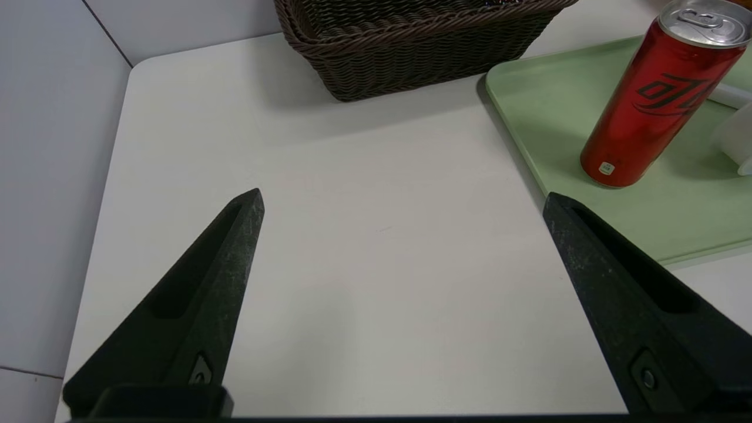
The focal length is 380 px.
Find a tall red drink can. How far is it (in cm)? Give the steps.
Location: (653, 96)
Edge pixels: (630, 61), (693, 113)
Span in pixels = √((693 − 630)² + (113 − 61)²) = 82 px
Physical span ≈ 5.8 cm
Depth = focal length × physical span / span in pixels = 380 × 5.8 / 82 = 26.9 cm
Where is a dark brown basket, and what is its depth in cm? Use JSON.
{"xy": [405, 42], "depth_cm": 34.6}
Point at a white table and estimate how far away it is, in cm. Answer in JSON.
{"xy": [363, 235], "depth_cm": 34.6}
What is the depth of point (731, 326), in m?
0.070
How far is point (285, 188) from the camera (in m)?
0.381
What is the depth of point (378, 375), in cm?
28.2
